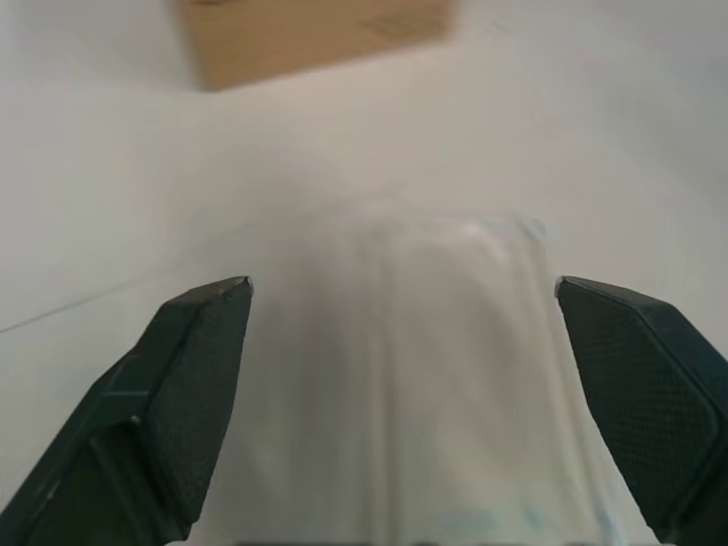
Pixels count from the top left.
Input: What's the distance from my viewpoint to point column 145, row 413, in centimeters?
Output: 5.8 cm
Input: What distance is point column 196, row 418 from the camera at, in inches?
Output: 2.7 in
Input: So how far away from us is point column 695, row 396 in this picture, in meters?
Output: 0.059 m
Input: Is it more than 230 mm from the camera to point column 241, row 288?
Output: no
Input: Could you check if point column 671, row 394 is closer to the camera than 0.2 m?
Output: yes
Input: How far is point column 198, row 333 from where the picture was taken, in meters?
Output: 0.071 m
